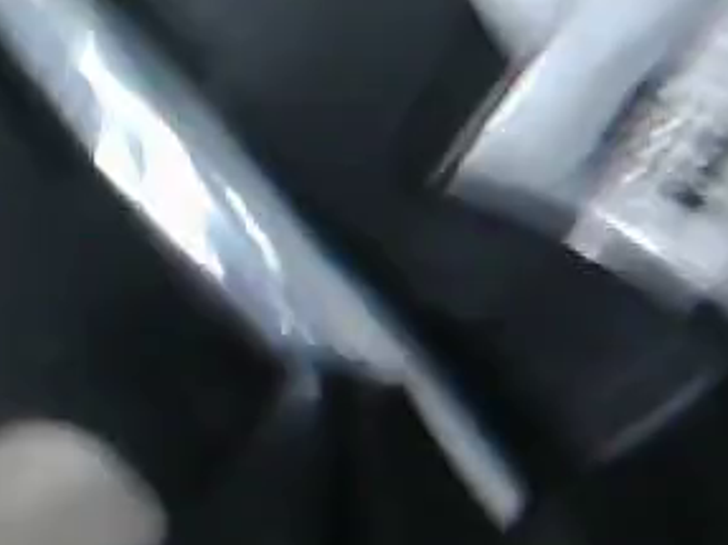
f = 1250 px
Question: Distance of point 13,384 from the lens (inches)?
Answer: 5.7 inches.

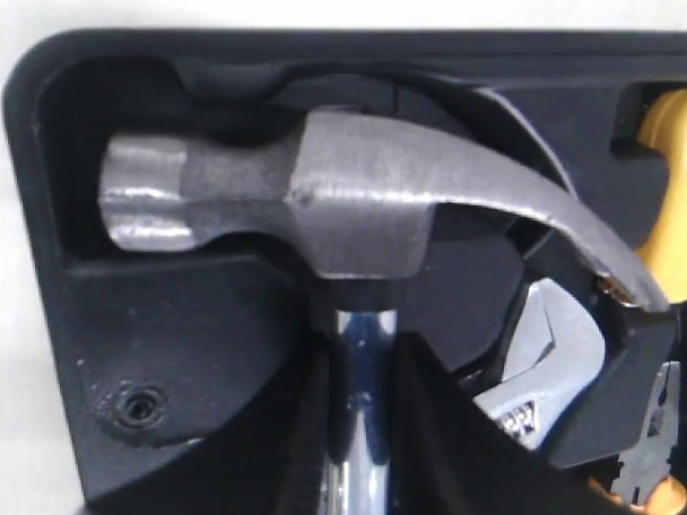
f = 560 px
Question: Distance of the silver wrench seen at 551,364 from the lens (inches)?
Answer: 5.9 inches.

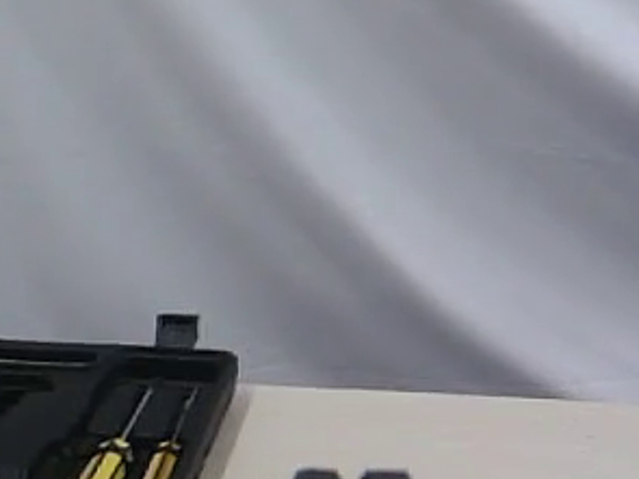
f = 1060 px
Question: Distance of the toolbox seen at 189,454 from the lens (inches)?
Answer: 23.0 inches.

